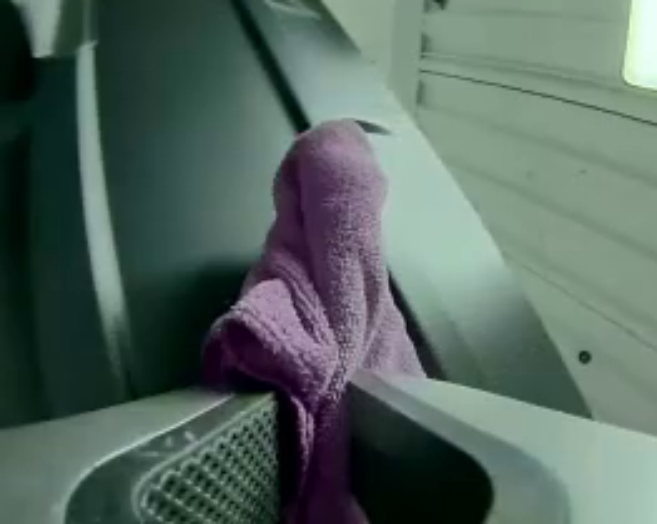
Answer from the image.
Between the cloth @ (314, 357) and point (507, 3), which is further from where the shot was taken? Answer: Point (507, 3), it's more distant.
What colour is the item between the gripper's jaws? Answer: Purple
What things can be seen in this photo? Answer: A purple cloth, the gripper's two jaws, large smooth dark and pale green-grey surfaces, a pale panelled wall and a bright rectangle at the top right.
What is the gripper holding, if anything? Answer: The gripper is holding a bunched-up cloth between its jaws.
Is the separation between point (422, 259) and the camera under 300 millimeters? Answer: Yes.
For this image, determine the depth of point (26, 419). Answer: Approximately 97 millimeters.
